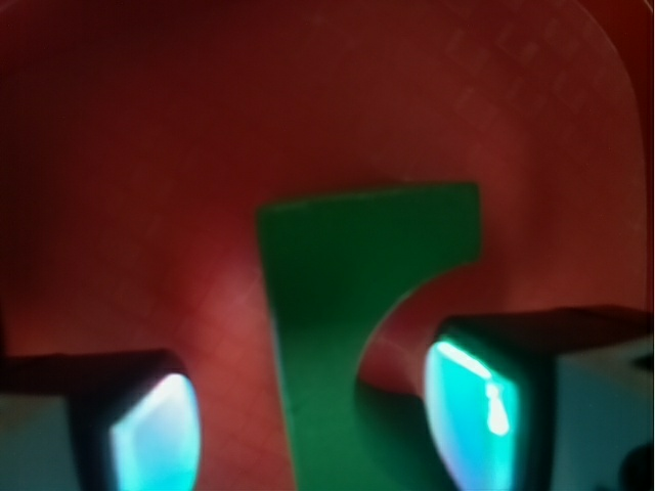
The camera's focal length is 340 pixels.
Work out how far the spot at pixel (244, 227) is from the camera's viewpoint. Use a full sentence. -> The distance between the lens and the spot at pixel (244, 227) is 74 millimeters.
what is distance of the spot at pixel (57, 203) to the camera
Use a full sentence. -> Along the camera's viewing axis, the spot at pixel (57, 203) is 71 millimeters out.
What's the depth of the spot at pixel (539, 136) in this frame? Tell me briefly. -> The depth at the spot at pixel (539, 136) is 74 millimeters.
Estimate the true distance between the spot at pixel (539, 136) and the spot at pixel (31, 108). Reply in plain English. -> Straight-line distance, the spot at pixel (539, 136) to the spot at pixel (31, 108): 113 millimeters.
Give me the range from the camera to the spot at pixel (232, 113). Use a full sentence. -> The distance between the lens and the spot at pixel (232, 113) is 70 millimeters.
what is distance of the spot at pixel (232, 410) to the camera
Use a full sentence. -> From where the picture was taken, the spot at pixel (232, 410) is about 82 millimeters away.
